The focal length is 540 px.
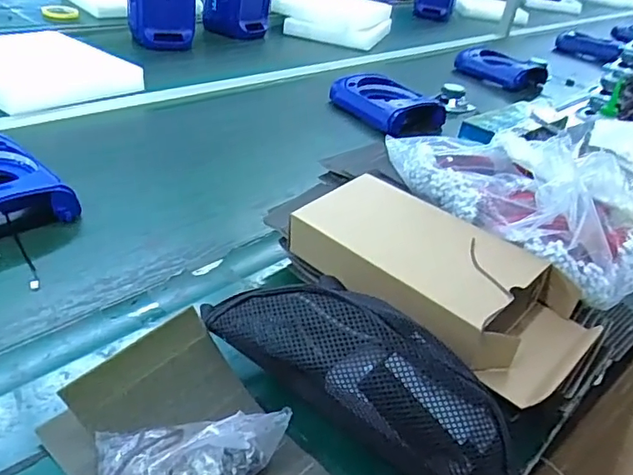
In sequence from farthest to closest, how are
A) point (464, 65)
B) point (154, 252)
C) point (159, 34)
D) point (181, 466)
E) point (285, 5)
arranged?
point (285, 5)
point (464, 65)
point (159, 34)
point (154, 252)
point (181, 466)

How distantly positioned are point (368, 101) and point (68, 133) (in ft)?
1.849

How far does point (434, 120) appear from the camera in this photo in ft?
3.494

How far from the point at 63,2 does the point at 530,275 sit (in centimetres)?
141.7

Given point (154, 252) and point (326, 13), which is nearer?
point (154, 252)

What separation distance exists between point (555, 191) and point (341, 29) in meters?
1.077

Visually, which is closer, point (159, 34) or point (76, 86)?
point (76, 86)

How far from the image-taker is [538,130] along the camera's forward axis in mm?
920

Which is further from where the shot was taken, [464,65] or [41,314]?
[464,65]

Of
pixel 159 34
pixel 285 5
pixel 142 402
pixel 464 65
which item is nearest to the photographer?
pixel 142 402

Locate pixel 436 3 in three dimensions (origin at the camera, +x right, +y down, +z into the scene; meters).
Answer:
(0.412, -0.807, 1.873)

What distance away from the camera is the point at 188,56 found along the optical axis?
1.393 m

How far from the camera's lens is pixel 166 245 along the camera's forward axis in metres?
0.671

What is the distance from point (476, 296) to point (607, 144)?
1.446 ft

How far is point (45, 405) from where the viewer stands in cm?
44.9

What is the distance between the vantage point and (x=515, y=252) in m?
0.516

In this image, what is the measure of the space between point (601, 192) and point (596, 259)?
81mm

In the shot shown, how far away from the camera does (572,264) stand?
1.669 ft

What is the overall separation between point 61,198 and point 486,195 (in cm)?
50.1

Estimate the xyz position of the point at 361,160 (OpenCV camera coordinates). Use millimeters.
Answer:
(60, -102, 713)

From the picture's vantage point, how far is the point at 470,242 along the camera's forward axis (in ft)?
1.734

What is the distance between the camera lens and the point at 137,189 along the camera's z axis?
0.784 metres

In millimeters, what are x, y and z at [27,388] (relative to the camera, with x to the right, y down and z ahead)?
(-253, 132, 459)
